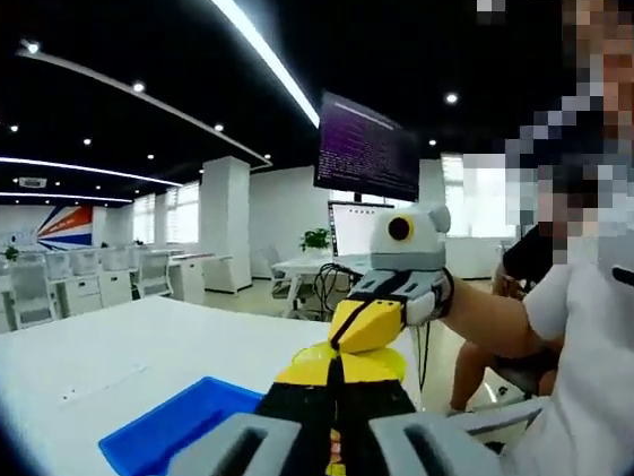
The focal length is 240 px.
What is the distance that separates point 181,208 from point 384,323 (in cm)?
589.2

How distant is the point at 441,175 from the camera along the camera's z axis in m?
3.883

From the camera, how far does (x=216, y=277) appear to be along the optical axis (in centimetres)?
393.2

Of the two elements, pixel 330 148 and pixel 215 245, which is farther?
pixel 215 245

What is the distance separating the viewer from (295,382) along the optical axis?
0.076 m

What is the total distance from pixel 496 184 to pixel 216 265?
17.881 feet

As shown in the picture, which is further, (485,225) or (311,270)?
(485,225)

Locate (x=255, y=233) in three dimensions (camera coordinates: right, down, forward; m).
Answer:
(-1.324, -0.101, 5.050)

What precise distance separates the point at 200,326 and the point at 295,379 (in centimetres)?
73.2

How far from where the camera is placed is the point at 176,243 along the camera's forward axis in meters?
4.889

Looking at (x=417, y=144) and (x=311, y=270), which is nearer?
(x=417, y=144)

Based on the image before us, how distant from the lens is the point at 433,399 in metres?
1.077

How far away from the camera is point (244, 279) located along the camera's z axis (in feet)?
13.921

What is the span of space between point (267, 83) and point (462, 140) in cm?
346.9

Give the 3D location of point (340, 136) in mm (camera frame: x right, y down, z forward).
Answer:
(79, -359, 785)

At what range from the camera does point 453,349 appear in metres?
1.644

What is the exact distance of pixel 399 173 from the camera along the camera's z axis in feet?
3.174
